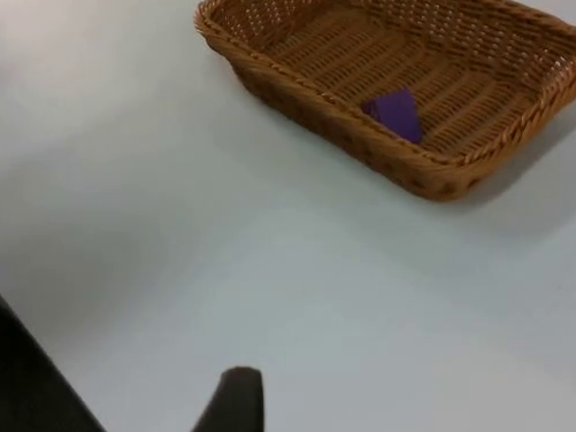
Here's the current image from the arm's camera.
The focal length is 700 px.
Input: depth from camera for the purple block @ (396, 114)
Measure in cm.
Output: 55.1
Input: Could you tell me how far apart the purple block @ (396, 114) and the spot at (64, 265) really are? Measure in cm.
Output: 27.5
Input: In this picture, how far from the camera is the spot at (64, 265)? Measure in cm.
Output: 50.3
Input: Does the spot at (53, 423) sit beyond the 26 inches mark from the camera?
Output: yes
